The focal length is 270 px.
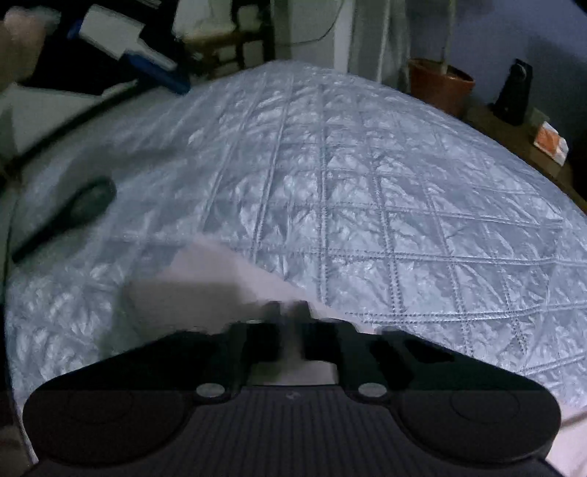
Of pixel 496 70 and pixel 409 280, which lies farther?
pixel 496 70

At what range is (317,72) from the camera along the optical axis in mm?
476

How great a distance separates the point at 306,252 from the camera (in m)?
0.211

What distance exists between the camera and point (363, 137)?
31.2 cm

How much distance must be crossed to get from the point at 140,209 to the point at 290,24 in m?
1.143

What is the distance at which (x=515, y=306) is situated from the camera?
16.8 centimetres

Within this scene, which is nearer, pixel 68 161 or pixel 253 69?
pixel 68 161

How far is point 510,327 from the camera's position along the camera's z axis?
0.521ft

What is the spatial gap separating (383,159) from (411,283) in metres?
0.155

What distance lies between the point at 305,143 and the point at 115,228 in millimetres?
231

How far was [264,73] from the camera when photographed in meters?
0.494

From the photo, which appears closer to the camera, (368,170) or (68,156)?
(368,170)

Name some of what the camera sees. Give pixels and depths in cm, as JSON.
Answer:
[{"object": "pale pink garment", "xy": [220, 272], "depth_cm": 20.2}]

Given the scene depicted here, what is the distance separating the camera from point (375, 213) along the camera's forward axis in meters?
0.234

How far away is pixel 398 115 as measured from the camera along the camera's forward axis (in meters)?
0.349

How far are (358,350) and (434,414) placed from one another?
0.104 feet

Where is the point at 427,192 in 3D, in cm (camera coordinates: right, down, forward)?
(13.4, -5.5, 24.9)

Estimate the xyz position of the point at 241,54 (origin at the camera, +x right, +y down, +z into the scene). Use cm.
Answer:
(-30.7, -113.0, 130.5)
